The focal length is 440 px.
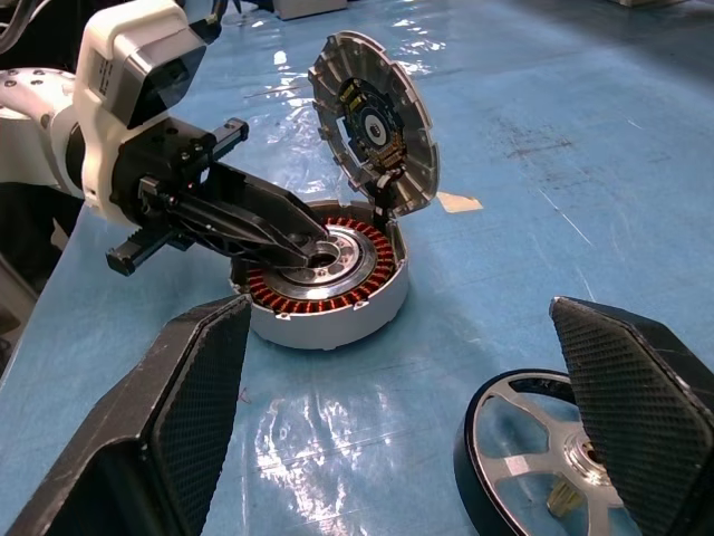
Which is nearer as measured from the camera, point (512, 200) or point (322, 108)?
point (322, 108)

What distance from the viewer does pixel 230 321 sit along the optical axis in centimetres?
8.8

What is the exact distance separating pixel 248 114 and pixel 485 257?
0.314 m

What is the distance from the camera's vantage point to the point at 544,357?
0.205 m

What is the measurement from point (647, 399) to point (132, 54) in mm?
193

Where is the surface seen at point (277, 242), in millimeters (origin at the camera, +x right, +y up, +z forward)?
(-36, 13, 207)

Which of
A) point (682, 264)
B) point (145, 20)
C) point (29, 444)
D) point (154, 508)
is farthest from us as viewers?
point (682, 264)

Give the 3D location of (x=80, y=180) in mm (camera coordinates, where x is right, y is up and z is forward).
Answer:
(-142, 47, 226)

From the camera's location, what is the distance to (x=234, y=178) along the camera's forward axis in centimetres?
23.3

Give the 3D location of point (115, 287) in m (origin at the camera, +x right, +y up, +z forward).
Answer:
(-0.151, -0.011, 0.276)

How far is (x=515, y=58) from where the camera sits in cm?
49.6

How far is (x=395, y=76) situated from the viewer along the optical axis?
0.177m

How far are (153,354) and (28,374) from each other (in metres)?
0.216

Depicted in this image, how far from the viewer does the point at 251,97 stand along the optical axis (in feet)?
1.615

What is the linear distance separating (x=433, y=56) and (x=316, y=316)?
0.452 m

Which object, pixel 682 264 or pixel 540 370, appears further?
pixel 682 264

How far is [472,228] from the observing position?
0.281m

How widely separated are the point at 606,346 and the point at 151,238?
20.0 cm

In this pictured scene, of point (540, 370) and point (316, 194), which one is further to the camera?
point (316, 194)

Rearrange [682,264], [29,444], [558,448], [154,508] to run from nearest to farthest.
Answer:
1. [154,508]
2. [558,448]
3. [29,444]
4. [682,264]

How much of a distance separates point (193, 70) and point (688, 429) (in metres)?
0.217

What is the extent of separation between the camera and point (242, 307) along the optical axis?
3.75 inches

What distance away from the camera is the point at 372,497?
0.167 meters
